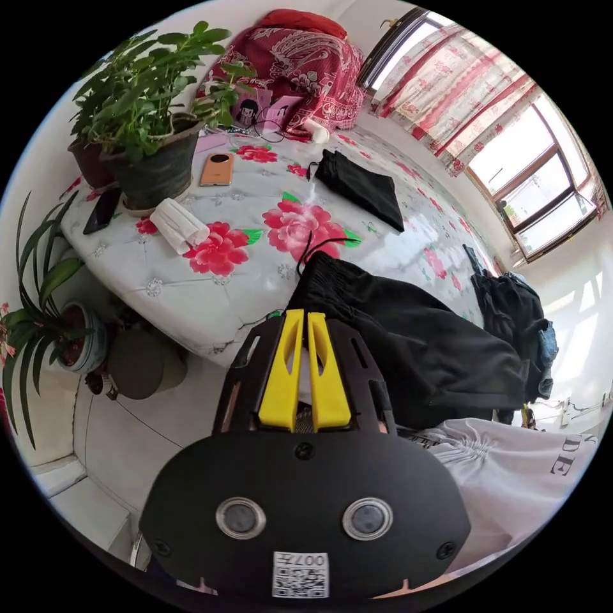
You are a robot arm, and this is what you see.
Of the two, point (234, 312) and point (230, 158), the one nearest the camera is point (234, 312).
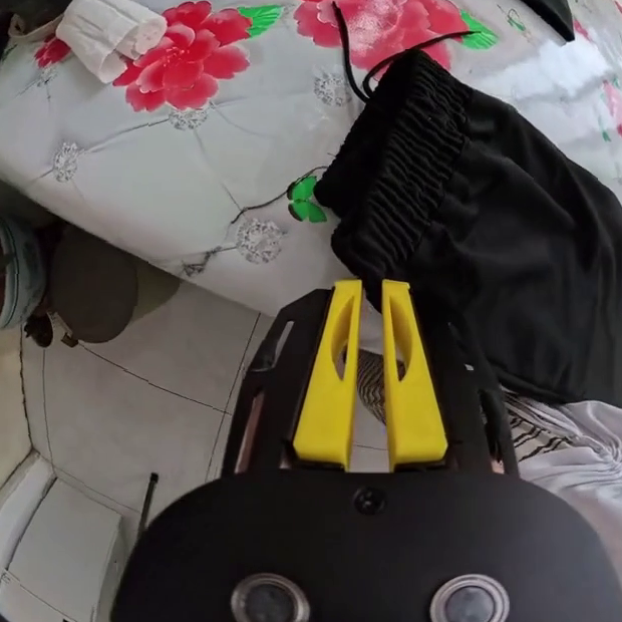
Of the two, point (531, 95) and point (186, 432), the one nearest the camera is point (531, 95).
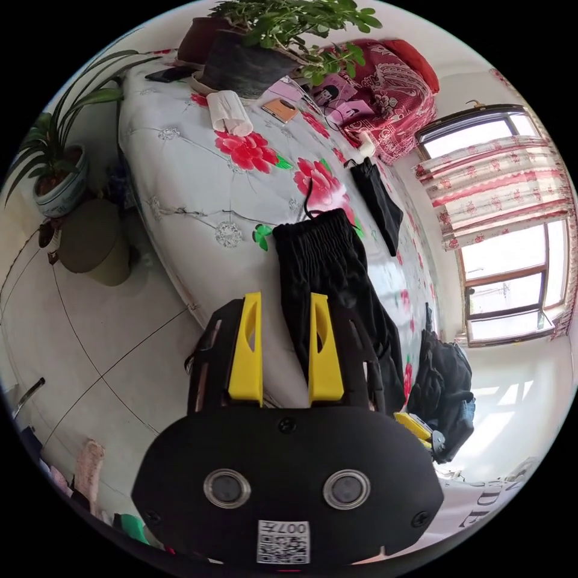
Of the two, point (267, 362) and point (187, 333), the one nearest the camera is point (267, 362).
